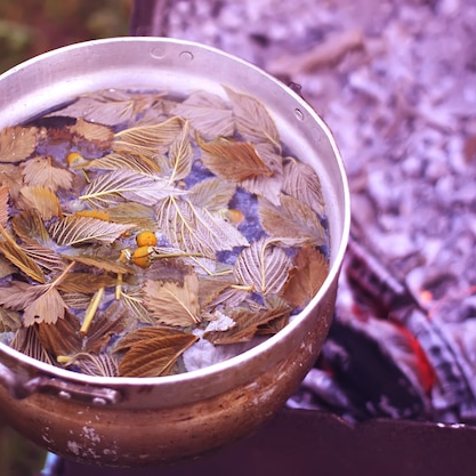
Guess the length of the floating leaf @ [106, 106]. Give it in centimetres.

7.6 cm

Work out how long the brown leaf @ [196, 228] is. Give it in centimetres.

6.2 cm

